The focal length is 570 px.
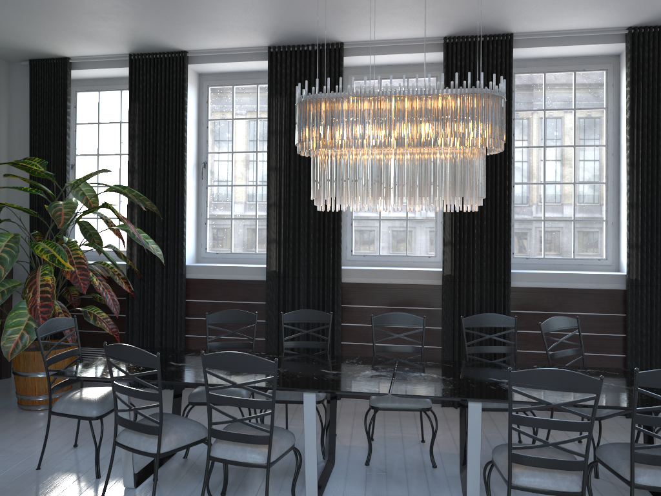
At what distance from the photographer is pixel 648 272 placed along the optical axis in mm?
4809

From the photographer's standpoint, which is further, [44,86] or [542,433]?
[44,86]

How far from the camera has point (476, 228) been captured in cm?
506

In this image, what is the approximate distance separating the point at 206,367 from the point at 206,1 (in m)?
2.87

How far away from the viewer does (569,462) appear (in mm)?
2594

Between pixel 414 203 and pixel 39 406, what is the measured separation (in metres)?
3.75

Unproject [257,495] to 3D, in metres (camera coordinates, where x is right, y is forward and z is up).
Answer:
(-0.43, 3.36, -1.59)

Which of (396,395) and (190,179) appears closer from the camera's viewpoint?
(396,395)

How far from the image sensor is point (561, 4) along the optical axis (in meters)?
4.37

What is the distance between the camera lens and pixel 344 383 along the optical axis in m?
3.23

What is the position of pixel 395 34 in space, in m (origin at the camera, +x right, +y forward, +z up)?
(0.58, 5.07, 1.69)

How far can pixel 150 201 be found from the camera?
208 inches

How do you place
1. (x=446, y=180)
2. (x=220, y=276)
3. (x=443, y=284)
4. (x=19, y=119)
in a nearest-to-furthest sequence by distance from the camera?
1. (x=446, y=180)
2. (x=443, y=284)
3. (x=220, y=276)
4. (x=19, y=119)

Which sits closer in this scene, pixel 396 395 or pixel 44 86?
pixel 396 395

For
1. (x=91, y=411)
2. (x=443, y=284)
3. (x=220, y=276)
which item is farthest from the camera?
(x=220, y=276)

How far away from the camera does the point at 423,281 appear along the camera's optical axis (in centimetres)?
522

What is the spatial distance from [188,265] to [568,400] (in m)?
3.80

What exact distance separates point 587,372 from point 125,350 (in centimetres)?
274

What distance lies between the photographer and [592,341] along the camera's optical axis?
194 inches

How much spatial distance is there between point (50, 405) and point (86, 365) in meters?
0.40

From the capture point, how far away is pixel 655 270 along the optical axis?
482cm

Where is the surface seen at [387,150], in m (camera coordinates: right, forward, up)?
(0.33, 3.34, 0.44)

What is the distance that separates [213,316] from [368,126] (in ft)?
6.54
